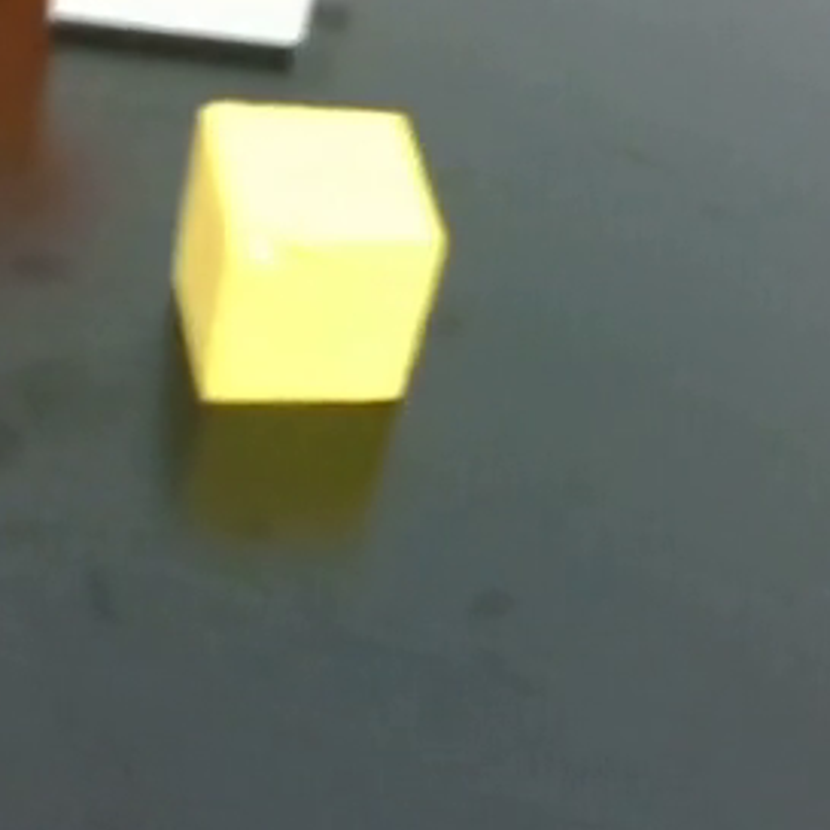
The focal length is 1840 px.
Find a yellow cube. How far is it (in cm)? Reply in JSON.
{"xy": [305, 250], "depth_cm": 29.0}
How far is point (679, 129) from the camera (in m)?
0.403
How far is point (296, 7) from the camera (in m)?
0.383
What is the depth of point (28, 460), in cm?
28.8
